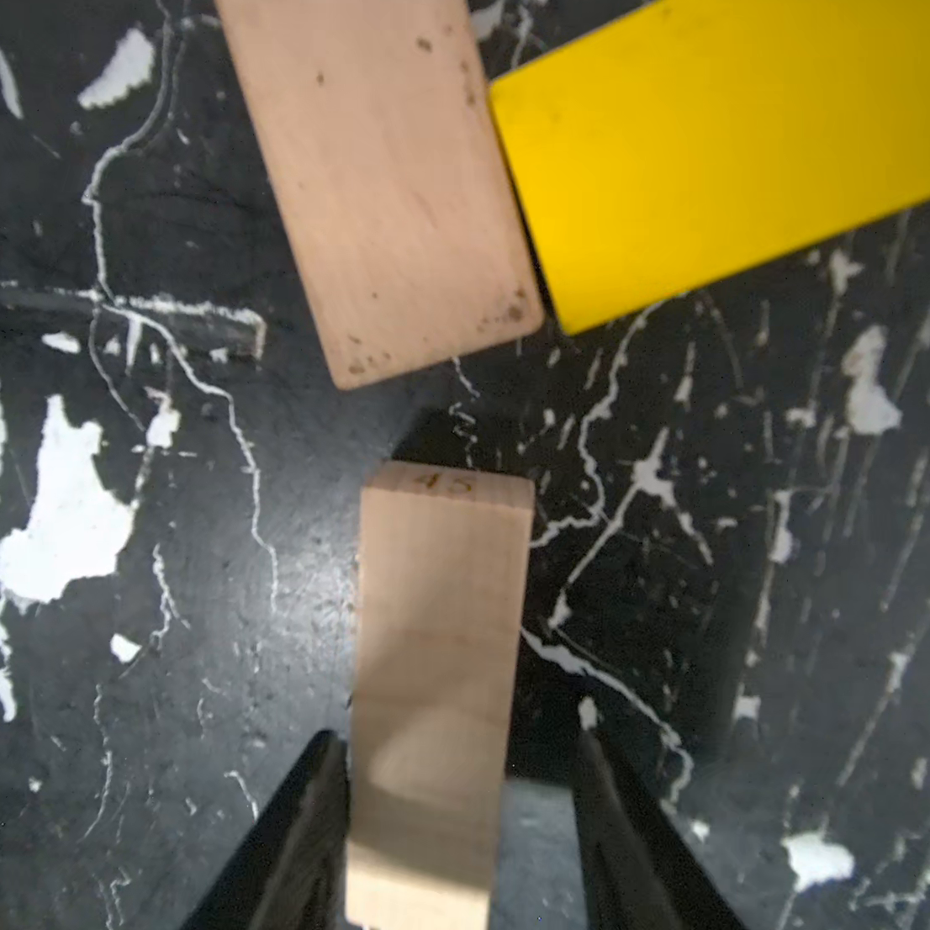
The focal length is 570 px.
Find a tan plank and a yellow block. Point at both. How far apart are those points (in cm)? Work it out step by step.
Tan plank: at (345, 18), depth ≈ 6.9 cm
Yellow block: at (883, 60), depth ≈ 6.0 cm
Difference across the image ≈ 6.0 cm
Depth difference = 6.9 - 6.0 = 0.9 cm
Total distance = √(difference across the image² + depth difference²) = √(6.0² + 0.9²) = 6.1 cm
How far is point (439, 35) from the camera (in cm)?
6.8
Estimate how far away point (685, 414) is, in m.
0.086
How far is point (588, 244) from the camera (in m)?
0.068
